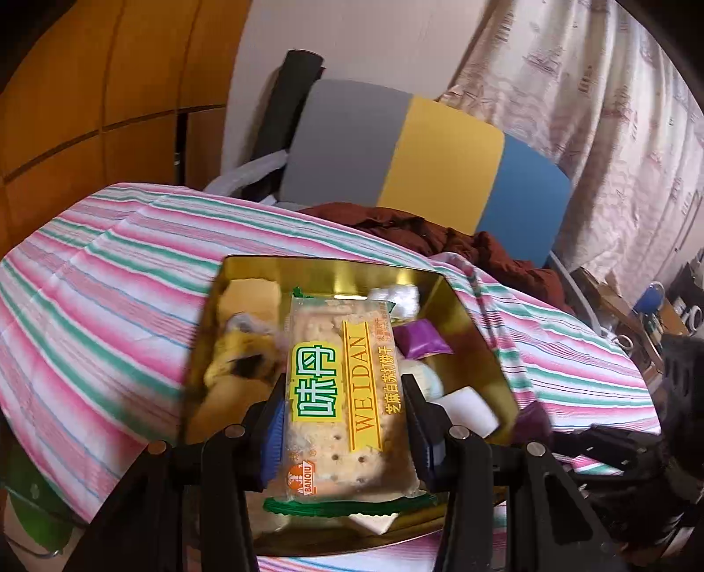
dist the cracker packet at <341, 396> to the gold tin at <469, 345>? Roughly 23.2 centimetres.
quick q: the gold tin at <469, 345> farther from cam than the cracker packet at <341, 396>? Yes.
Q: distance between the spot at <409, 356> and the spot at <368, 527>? Roughly 17.9 centimetres.
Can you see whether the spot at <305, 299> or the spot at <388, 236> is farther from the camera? The spot at <388, 236>.
